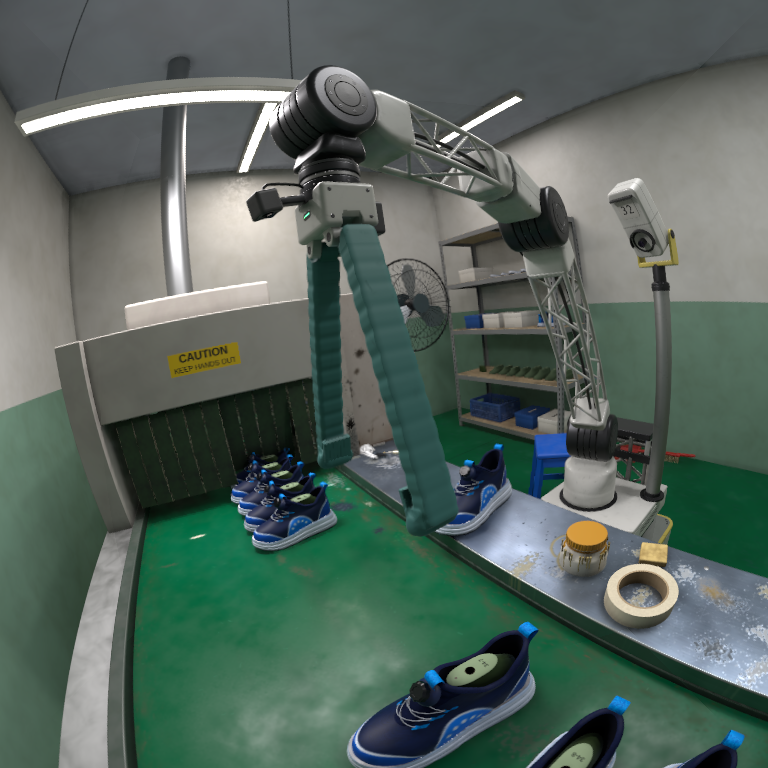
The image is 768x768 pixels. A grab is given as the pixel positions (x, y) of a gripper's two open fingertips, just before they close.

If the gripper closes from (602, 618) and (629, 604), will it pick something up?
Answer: Yes

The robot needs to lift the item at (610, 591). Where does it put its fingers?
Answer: [[655, 601], [680, 607]]

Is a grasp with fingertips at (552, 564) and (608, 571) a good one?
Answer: No

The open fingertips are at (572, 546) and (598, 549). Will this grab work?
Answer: No

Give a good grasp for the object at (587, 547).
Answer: [[557, 550], [611, 547]]

